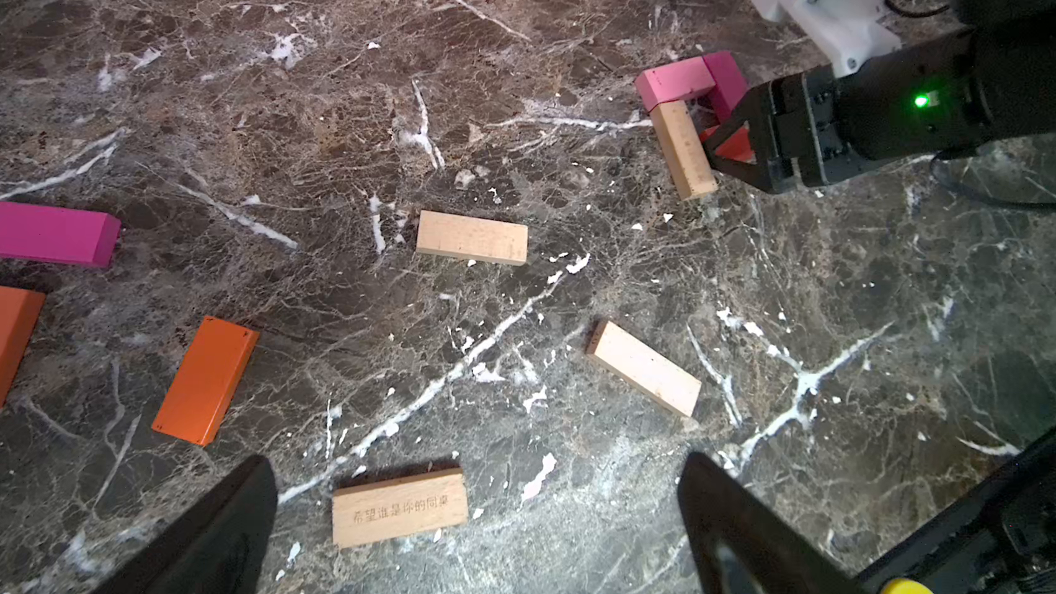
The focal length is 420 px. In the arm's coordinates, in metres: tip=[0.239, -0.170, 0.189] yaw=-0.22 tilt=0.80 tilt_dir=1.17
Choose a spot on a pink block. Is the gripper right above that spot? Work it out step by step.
Pink block: pixel (26, 230)
Where the gripper would land: (421, 418)
Gap right in the image ≈ -0.228 m
Gap up in the image ≈ 0.098 m
Image right, in the arm's axes = (cos(yaw), sin(yaw)) = (cos(-0.22), sin(-0.22)) = (0.976, -0.218)
Image up, in the arm's axes = (-sin(yaw), cos(yaw)) = (0.218, 0.976)
Move = gap right × image right + gap up × image up = -0.228 × (0.976, -0.218) + 0.098 × (0.218, 0.976) = (-0.201, 0.145) m
New position = tip + move = (0.239, -0.170) + (-0.201, 0.145) = (0.038, -0.025) m
Length of the move = √((-0.201)² + 0.145²) = 0.248 m
Lined up (within 0.02 m)? 0.248 ≥ 0.02, so no
